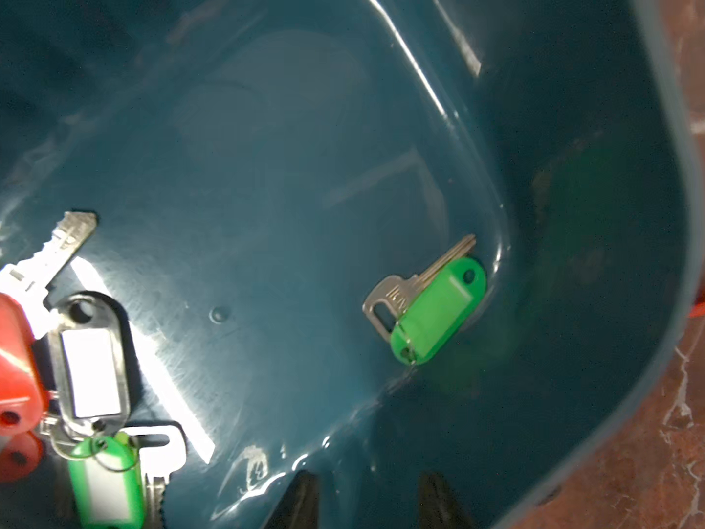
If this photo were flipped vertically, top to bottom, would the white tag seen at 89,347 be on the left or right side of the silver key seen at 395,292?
left

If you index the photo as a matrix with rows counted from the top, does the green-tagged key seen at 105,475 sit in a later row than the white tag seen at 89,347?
yes

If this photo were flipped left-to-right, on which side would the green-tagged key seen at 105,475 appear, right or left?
right

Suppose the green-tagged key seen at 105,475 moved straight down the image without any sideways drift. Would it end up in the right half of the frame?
no

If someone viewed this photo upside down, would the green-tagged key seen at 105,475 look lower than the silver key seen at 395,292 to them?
no

